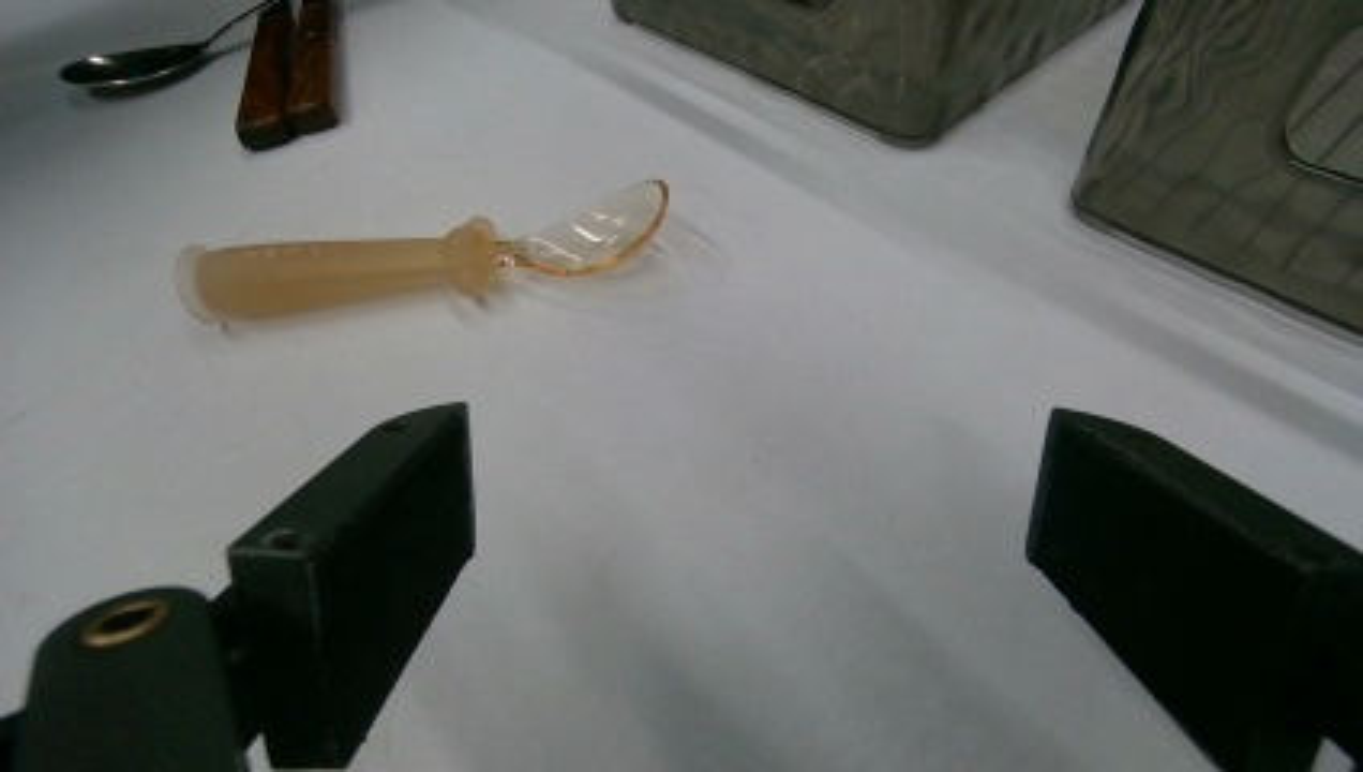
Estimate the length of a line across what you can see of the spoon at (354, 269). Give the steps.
True size ≈ 12.7 cm
Opposite edges: (182, 295), (656, 226)
Apparent size = sqrt((656 - 182)^2 + (295 - 226)^2) = 479 px
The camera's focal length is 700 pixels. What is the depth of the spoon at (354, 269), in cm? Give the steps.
Depth = focal length * true size / apparent size = 700 * 12.7 / 479 = 18.6 cm
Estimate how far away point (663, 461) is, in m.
0.150
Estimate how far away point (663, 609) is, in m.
0.131
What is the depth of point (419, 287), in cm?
19.2
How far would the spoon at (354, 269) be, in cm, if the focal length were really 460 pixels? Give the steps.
Depth = focal length * true size / apparent size = 460 * 12.7 / 479 = 12.2 cm
